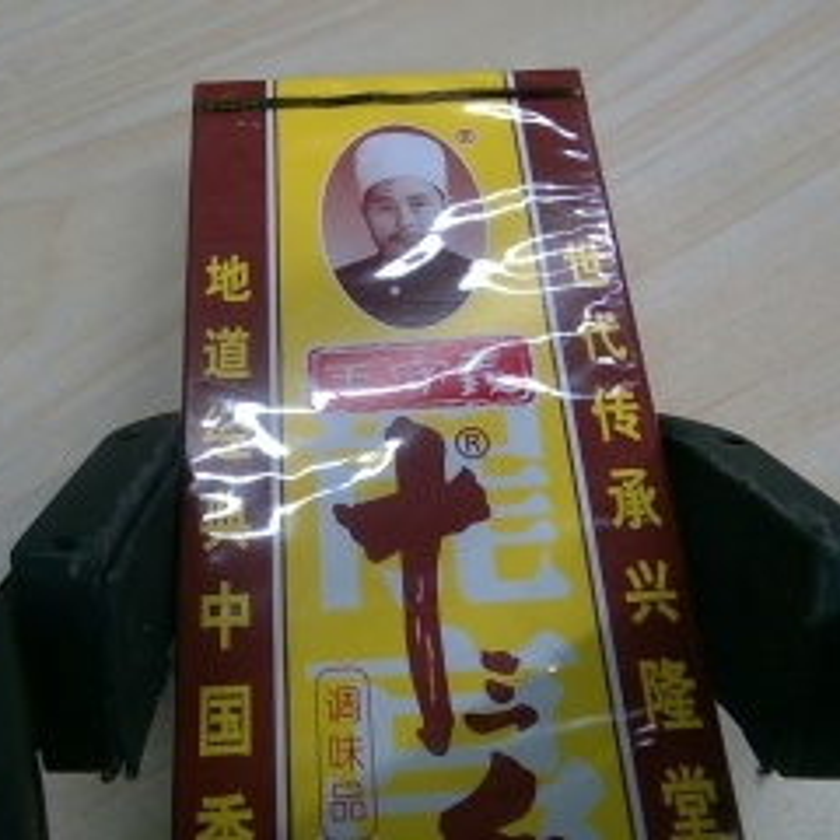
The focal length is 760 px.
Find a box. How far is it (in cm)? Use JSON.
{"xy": [442, 687], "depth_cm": 7.5}
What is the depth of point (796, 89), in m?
0.14
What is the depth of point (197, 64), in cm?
14.8
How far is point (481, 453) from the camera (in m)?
0.08
